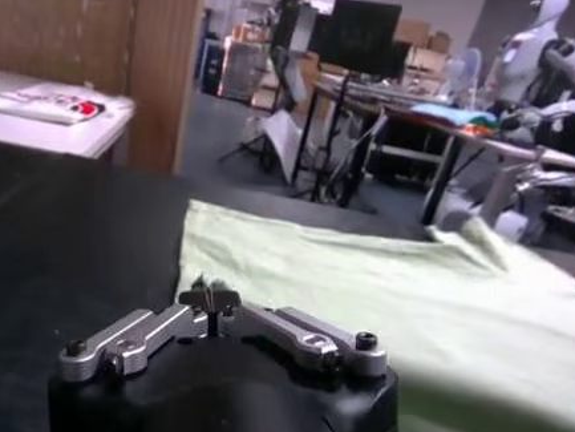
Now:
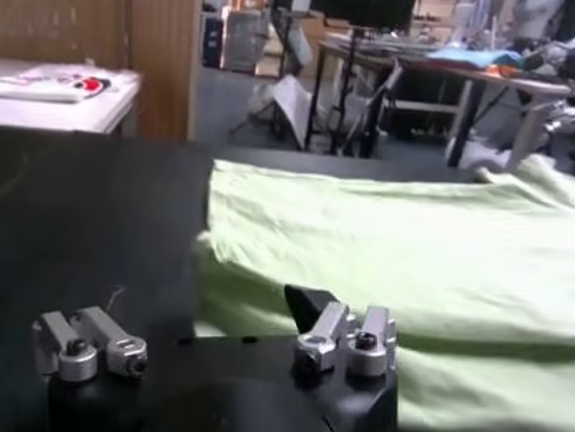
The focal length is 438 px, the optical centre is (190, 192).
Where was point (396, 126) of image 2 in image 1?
[381, 170]
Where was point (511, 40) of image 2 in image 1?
[492, 101]
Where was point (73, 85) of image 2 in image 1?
[70, 108]
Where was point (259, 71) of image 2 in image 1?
[255, 101]
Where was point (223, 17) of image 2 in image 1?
[225, 47]
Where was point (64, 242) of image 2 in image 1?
[45, 259]
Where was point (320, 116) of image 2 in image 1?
[309, 152]
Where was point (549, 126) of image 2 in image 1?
[519, 187]
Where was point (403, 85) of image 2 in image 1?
[391, 130]
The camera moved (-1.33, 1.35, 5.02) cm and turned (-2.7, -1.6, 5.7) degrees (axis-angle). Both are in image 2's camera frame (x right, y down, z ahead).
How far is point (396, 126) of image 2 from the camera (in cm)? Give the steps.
Same point in image 1: (381, 170)
Lens distortion: small
With the camera's turn undone = (381, 170) rotated by (2.7, 1.6, -5.7) degrees = (392, 129)
Shift in x = 392 - 396 = -4 px, too small to triangulate
Depth ~ 388.7 cm
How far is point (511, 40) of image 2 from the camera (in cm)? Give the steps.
Same point in image 1: (492, 101)
Lens distortion: small
With the camera's turn undone = (492, 101) rotated by (2.7, 1.6, -5.7) degrees = (502, 46)
Shift in x = 502 - 511 = -9 px, too small to triangulate
Depth ~ 249.2 cm
